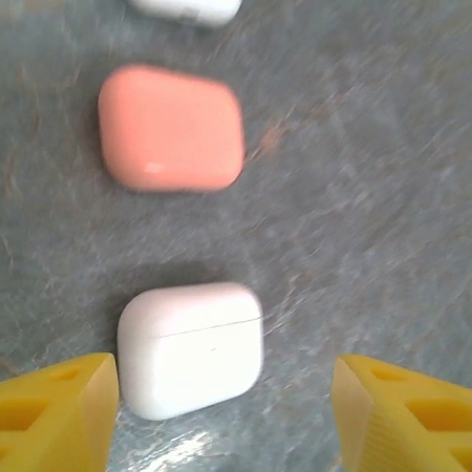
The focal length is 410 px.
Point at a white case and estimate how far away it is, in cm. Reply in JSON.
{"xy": [191, 348], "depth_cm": 14.3}
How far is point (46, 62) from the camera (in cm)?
14.3
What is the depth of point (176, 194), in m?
0.17
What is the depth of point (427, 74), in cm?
33.6
